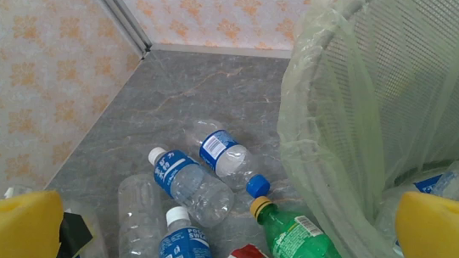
fingertip line-up move for the green bottle at (302, 249) (m; count right and up as positive) ... 0.08, -0.24
fingertip aim correction toward the blue label at (185, 249) (m; use signs: + is right and up) ... -0.05, -0.28
axial distance tip to the blue label at (185, 249) (m) ... 0.20
